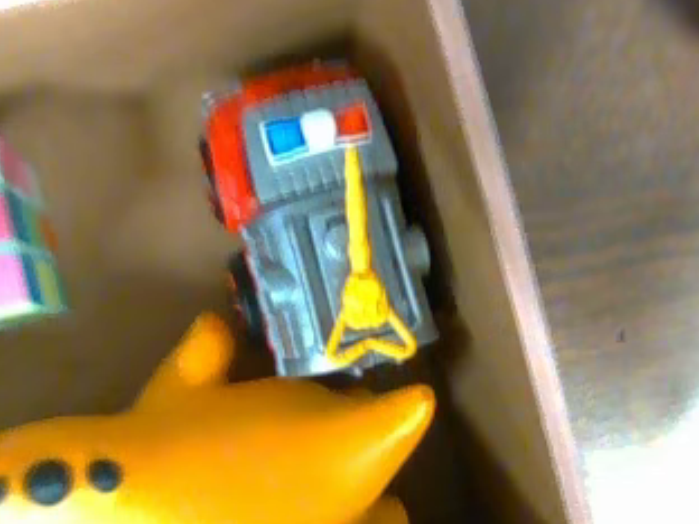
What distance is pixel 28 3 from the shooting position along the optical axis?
0.18 meters

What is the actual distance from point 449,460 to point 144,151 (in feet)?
0.53

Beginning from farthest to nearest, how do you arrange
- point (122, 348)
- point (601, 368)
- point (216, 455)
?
point (601, 368), point (122, 348), point (216, 455)

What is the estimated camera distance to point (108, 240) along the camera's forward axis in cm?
26.3

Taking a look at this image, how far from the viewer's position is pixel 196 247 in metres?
0.27

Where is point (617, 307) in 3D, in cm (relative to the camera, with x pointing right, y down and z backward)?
(10.4, 1.8, -29.4)

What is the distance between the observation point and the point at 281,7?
0.23m

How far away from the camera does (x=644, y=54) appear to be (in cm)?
30.8

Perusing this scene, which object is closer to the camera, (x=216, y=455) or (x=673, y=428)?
(x=216, y=455)

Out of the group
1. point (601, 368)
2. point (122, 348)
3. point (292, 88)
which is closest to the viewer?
point (292, 88)

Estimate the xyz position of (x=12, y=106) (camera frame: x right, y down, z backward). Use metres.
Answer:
(-0.114, -0.053, -0.239)

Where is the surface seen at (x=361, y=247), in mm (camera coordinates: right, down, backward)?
(3, -4, -198)

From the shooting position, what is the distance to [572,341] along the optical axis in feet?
0.95

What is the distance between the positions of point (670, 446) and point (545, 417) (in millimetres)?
141

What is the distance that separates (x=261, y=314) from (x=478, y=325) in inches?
2.45

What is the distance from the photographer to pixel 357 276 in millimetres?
198

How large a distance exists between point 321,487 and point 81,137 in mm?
155

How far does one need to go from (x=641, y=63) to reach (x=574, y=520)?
0.20 metres

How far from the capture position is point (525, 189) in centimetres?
29.4

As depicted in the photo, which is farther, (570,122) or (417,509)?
(570,122)

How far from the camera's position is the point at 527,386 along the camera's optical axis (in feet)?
0.61

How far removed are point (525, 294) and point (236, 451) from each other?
9.0 cm

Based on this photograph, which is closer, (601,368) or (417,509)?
(417,509)
